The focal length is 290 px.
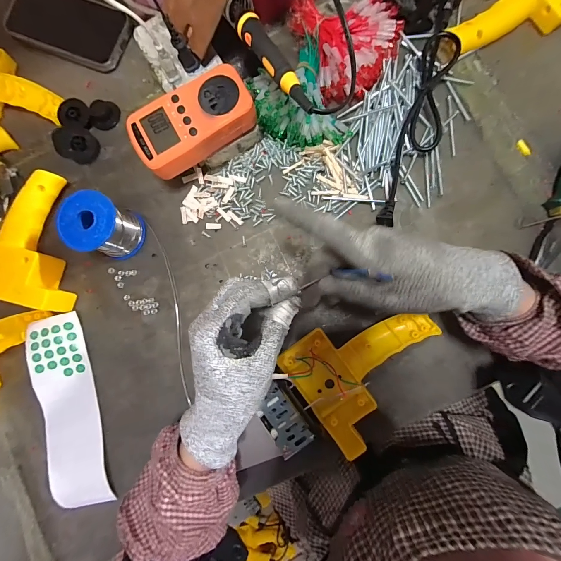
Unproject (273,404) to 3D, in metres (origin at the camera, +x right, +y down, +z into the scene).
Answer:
(-0.007, 0.132, 0.311)

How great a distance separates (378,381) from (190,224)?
28.3cm

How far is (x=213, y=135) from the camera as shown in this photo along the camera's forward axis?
0.980 feet

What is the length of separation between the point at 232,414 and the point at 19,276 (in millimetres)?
284

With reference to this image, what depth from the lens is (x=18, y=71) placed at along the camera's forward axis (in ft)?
1.25

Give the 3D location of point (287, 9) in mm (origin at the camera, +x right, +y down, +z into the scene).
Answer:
(8, -332, 358)

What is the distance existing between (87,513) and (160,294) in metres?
0.27

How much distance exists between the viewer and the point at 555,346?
22.6 cm

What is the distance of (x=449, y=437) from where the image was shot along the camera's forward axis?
0.42 meters

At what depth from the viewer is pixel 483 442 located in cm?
42.0

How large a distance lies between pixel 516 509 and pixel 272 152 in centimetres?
40.5

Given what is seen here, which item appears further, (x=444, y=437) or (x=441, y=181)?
(x=444, y=437)

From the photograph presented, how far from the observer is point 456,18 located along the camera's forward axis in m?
0.35

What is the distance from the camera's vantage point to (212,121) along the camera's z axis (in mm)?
296

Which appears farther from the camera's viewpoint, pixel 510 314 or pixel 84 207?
pixel 84 207

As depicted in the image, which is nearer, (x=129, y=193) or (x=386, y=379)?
(x=386, y=379)

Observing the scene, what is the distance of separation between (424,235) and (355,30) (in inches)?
9.73

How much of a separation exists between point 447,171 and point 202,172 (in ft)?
0.94

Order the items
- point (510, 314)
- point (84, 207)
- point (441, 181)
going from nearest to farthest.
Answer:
1. point (510, 314)
2. point (84, 207)
3. point (441, 181)

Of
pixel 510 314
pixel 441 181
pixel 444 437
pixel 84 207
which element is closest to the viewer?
pixel 510 314

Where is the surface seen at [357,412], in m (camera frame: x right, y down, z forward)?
(0.081, 0.139, 0.308)

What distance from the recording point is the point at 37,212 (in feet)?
1.15

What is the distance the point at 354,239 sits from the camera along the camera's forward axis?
213 mm
